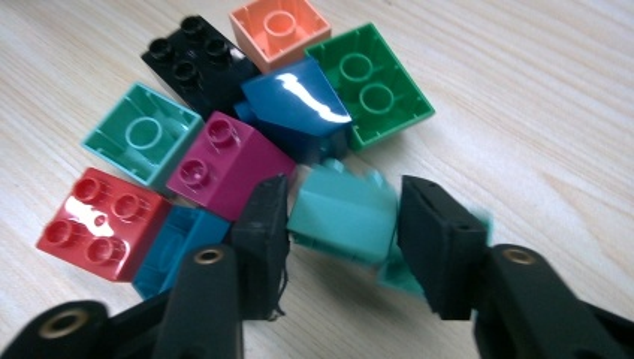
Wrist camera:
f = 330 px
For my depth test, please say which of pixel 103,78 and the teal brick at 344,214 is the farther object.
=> pixel 103,78
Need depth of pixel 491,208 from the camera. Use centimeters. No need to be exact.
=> 13 cm
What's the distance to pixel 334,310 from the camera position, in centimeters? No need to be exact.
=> 12 cm
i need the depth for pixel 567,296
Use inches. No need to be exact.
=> 2 in
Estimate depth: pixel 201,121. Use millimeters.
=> 122 mm
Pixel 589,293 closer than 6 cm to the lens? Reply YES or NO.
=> NO
